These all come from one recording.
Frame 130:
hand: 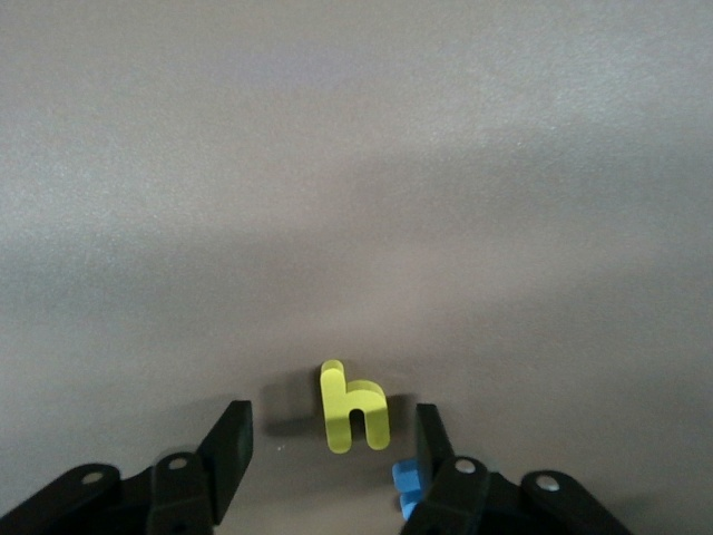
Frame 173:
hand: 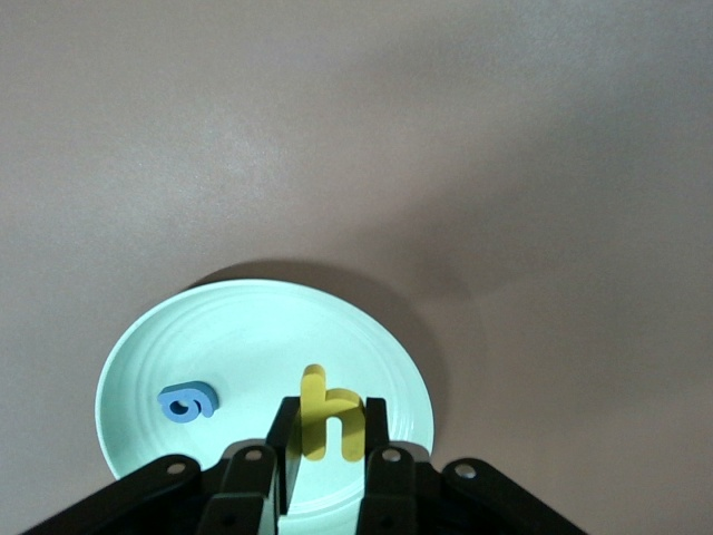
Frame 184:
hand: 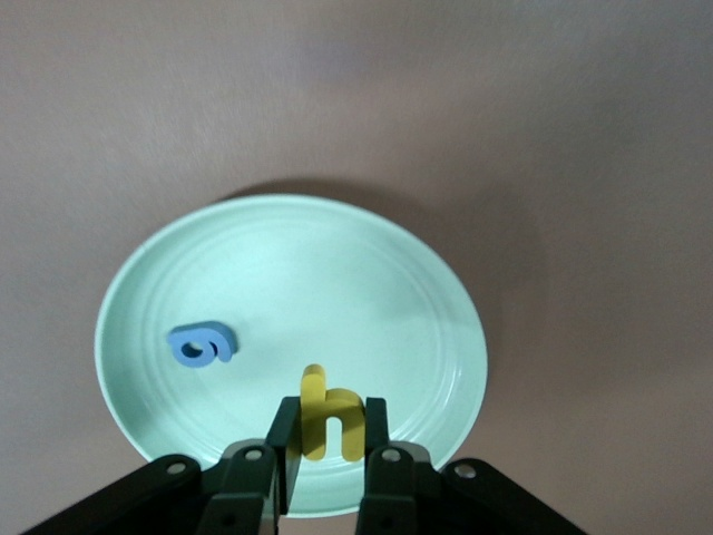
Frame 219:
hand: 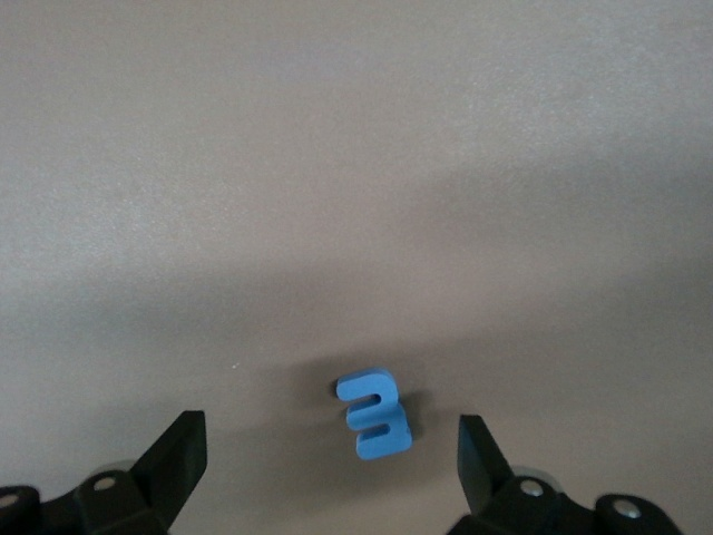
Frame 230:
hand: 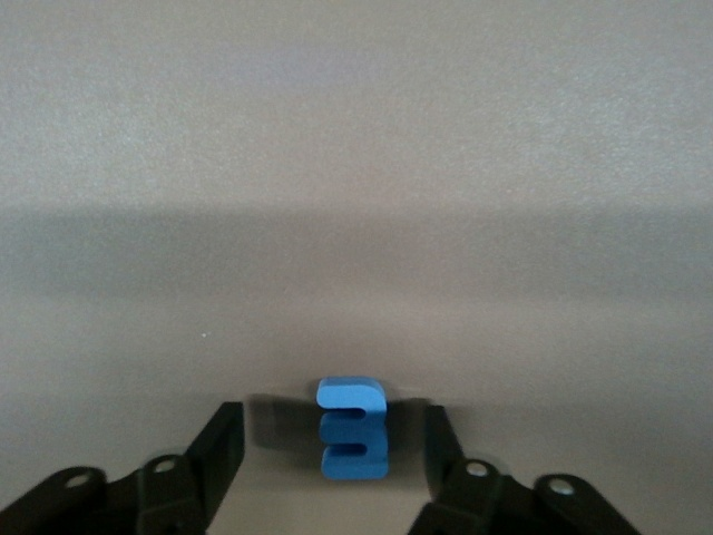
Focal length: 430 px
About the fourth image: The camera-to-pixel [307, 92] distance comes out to 16.6cm.
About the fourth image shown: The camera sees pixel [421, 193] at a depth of 17.1cm.
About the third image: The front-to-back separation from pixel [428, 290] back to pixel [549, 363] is 3.3cm.
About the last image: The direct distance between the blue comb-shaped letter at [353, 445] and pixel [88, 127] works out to 14.4cm.
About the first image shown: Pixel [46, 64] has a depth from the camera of 14.0cm.
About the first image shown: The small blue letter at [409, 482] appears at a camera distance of 16.3cm.
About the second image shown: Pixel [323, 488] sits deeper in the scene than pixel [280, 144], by 6.2cm.
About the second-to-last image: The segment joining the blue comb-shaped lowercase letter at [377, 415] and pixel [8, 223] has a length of 17.4cm.
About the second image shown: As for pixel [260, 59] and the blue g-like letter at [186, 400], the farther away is the blue g-like letter at [186, 400].
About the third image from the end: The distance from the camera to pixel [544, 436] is 27.5cm.
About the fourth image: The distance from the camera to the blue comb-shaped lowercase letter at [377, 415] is 17.9cm.
